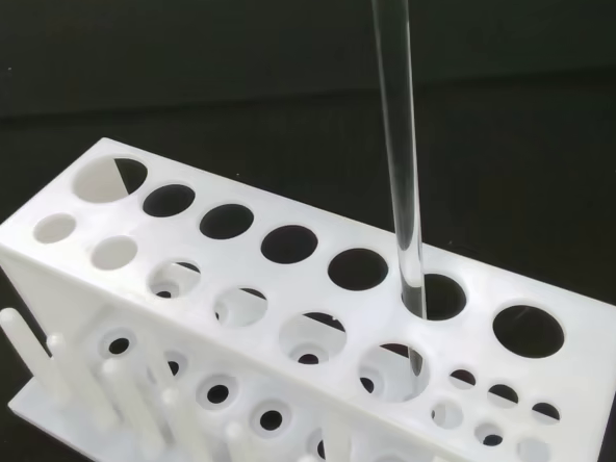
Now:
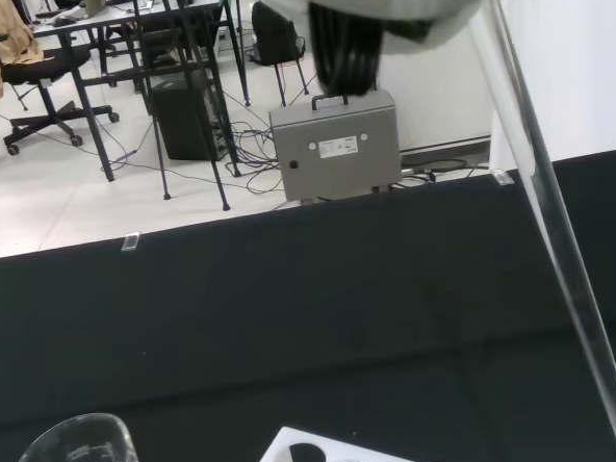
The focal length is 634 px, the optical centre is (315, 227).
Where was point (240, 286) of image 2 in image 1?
[143, 4]
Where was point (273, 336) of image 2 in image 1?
[168, 62]
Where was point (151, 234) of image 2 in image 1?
out of view
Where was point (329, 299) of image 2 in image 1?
[247, 25]
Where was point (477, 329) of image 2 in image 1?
[417, 71]
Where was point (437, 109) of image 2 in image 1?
out of view
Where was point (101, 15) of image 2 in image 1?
out of view
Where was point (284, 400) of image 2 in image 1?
[163, 132]
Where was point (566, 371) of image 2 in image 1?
[511, 124]
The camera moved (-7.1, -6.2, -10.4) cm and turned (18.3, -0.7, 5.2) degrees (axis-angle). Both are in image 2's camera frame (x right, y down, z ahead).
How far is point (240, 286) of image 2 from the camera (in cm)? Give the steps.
In image 1: (143, 4)
Lens distortion: small
With the camera's turn undone = (143, 4) rotated by (-18.3, 0.7, -5.2) degrees = (151, 230)
Parallax in x = 151 - 240 = -89 px
Pixels from centre = 151 - 315 = -164 px
Depth = (focal length * move right - pixels from centre * move ahead) / parallax = (634 * (-7.1) - (-164) * (-10.4)) / (-89) = (-4501.4 - 1705.6) / (-89) = -6207 / (-89) = 69.7 cm
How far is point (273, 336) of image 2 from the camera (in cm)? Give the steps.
In image 1: (168, 62)
Lens distortion: small
With the camera's turn undone = (168, 62) rotated by (-18.3, 0.7, -5.2) degrees = (175, 281)
Parallax in x = 175 - 273 = -98 px
Pixels from centre = 175 - 315 = -140 px
Depth = (focal length * move right - pixels from centre * move ahead) / parallax = (634 * (-7.1) - (-140) * (-10.4)) / (-98) = (-4501.4 - 1456) / (-98) = -5957.4 / (-98) = 60.8 cm
